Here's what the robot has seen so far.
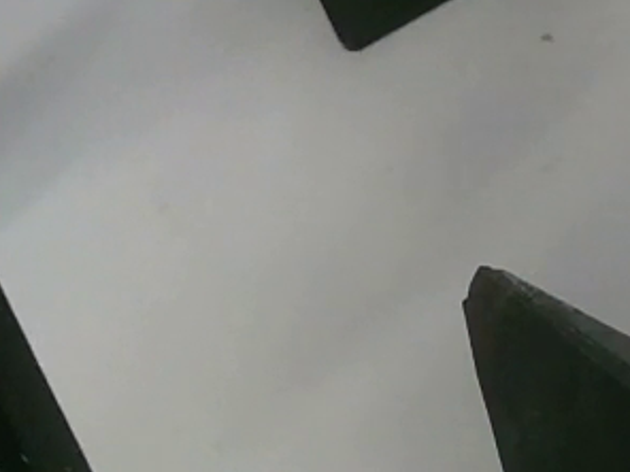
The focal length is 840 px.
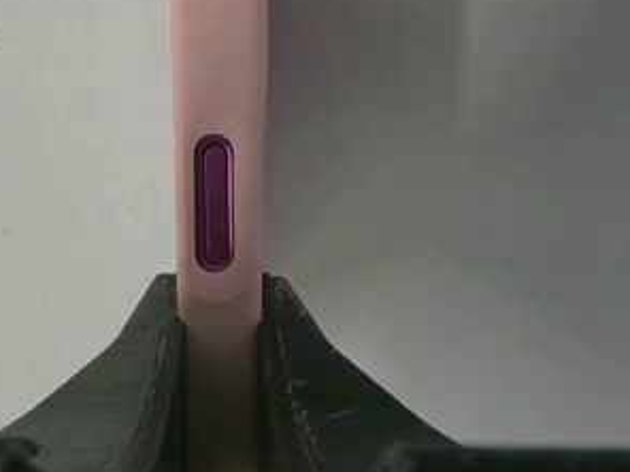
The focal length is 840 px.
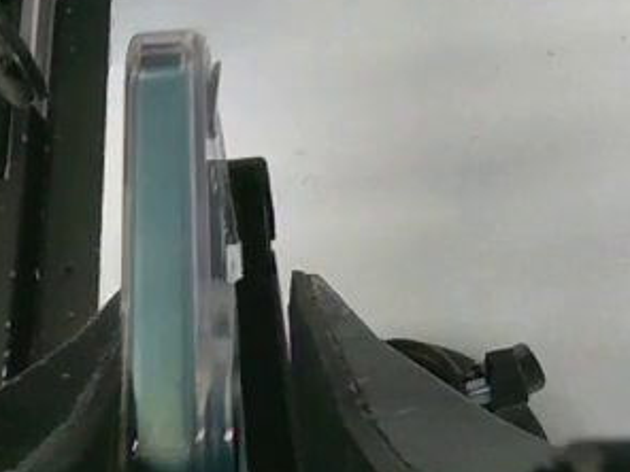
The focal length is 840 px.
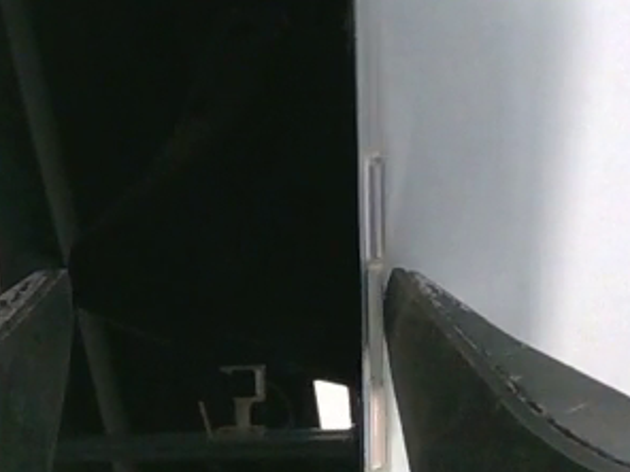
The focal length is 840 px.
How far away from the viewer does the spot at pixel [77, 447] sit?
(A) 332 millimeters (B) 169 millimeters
B
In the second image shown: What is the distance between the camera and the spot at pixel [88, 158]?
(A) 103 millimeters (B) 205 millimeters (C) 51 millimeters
B
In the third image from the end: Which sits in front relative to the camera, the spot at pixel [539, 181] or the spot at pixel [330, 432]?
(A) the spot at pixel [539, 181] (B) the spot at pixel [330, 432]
B
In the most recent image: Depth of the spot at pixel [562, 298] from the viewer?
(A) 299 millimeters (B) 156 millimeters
B
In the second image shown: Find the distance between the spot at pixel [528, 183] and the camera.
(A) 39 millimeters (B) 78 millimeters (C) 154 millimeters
C
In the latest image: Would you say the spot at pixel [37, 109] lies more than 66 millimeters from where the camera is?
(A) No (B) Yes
B
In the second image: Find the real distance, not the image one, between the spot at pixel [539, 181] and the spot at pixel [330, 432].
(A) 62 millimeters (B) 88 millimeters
B
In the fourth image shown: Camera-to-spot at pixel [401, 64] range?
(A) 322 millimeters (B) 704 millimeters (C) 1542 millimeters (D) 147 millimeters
D
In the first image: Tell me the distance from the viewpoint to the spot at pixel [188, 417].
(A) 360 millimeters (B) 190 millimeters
A
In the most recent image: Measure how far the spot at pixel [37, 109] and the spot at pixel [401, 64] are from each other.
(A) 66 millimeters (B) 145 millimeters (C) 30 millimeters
A
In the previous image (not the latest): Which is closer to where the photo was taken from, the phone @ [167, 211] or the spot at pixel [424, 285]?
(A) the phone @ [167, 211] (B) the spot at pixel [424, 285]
A
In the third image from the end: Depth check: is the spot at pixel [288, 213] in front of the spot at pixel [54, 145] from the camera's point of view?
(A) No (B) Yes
B
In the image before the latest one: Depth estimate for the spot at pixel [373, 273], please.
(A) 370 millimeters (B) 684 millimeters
A
